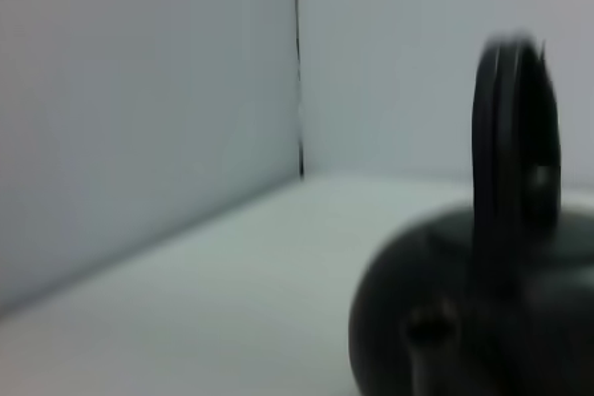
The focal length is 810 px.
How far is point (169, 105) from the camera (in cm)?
61.2
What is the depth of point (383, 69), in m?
0.742
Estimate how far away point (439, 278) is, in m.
0.284
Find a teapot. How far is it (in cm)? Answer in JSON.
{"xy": [508, 320], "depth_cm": 26.2}
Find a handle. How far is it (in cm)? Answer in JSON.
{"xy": [513, 121], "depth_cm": 26.6}
